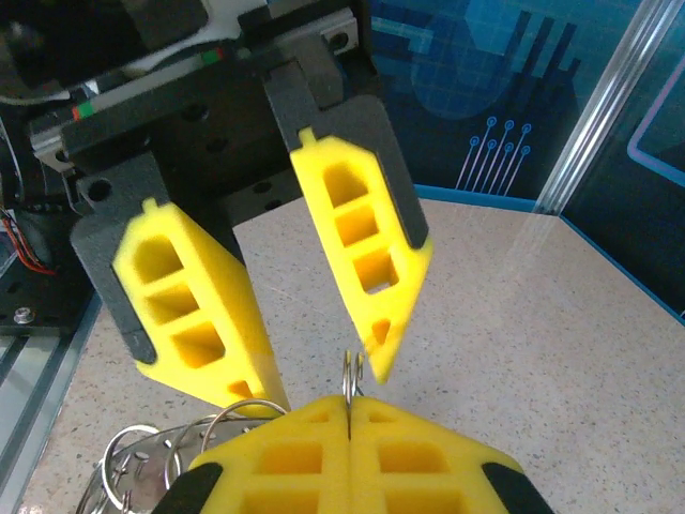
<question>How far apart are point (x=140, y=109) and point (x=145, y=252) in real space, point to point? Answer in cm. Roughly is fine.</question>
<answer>Looks like 4 centimetres.</answer>
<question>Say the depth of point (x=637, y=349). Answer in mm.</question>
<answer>It's roughly 492 millimetres from the lens.</answer>
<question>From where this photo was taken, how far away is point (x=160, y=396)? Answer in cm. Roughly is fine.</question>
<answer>I'd estimate 30 centimetres.</answer>
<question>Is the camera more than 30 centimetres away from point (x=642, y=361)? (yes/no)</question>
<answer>yes</answer>
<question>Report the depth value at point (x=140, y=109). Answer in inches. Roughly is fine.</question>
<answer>I'd estimate 4 inches.</answer>
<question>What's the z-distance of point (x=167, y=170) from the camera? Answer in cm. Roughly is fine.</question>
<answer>It's about 11 centimetres away.</answer>
